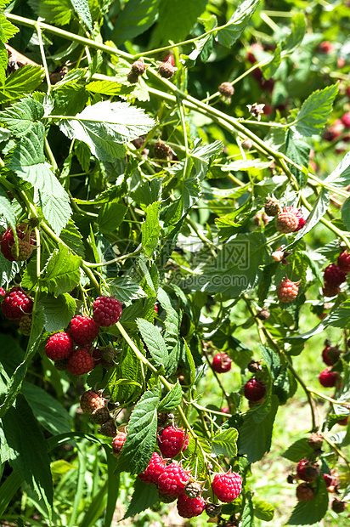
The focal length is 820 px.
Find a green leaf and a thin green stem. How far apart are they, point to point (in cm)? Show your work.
Green leaf: at (42, 177), depth ≈ 51.2 cm
Thin green stem: at (43, 56), depth ≈ 59.6 cm
Difference across the image ≈ 9.7 cm
Depth difference = 59.6 - 51.2 = 8.4 cm
Straight-line distance = √(difference across the image² + depth difference²) = √(9.7² + 8.4²) = 12.8 cm
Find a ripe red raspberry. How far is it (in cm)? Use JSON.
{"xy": [106, 311], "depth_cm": 52.5}
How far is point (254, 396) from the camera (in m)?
0.709
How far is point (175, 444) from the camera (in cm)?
54.4
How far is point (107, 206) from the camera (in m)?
0.617
